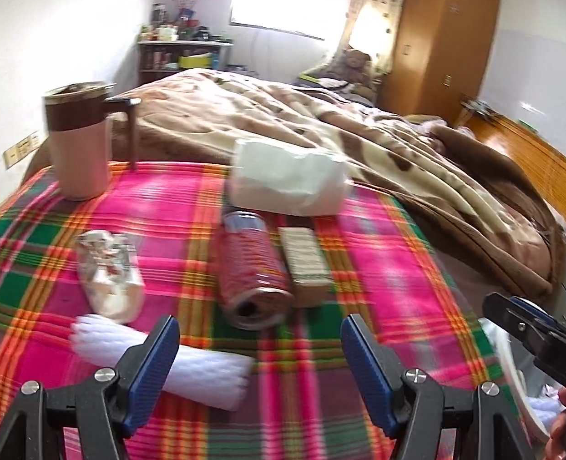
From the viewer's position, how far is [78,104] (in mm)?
211

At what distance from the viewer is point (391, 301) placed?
25.7cm

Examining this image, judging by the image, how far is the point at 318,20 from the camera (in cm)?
203.2

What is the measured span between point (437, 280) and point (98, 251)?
1.173 feet

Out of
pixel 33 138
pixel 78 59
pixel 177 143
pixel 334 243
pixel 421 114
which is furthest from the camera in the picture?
pixel 421 114

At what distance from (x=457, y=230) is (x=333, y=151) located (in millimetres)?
379

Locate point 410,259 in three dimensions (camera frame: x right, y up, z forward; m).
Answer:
(0.157, -0.034, 0.319)

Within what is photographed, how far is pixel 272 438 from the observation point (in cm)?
14.0

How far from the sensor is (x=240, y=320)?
194 mm

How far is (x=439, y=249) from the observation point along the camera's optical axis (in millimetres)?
531

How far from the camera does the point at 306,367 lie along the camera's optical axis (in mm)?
186

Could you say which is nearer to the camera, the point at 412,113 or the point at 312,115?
the point at 312,115

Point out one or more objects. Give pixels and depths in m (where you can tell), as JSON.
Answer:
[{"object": "white foam sleeve", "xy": [190, 365], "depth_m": 0.139}, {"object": "plaid cloth", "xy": [377, 278], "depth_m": 0.279}, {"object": "red drink can", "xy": [252, 274], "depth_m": 0.186}, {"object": "white tissue pack", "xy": [288, 183], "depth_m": 0.308}, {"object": "small tan box", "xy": [304, 265], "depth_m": 0.227}, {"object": "crumpled clear wrapper", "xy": [111, 271]}]

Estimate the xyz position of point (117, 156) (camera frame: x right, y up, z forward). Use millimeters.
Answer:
(-304, 142, 446)

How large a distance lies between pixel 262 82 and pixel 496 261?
133.1cm

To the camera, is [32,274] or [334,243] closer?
[32,274]

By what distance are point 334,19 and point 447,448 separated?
2.837m

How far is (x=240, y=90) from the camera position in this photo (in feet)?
3.568
